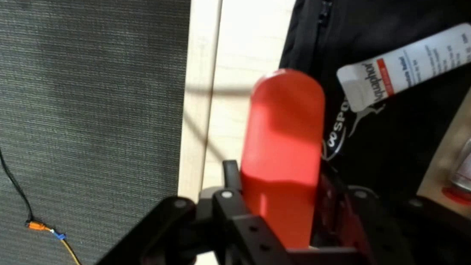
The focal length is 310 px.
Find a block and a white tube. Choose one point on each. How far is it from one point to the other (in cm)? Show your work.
Block: at (284, 136), depth ≈ 14.9 cm
White tube: at (411, 65), depth ≈ 16.0 cm
Difference in the image plane ≈ 7.6 cm
Depth difference = 16.0 − 14.9 = 1.1 cm
Straight-line distance = √(difference in the image plane² + depth difference²) = √(7.6² + 1.1²) = 7.7 cm
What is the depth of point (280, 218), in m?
0.156
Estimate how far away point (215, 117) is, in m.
0.220
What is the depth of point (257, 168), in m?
0.151
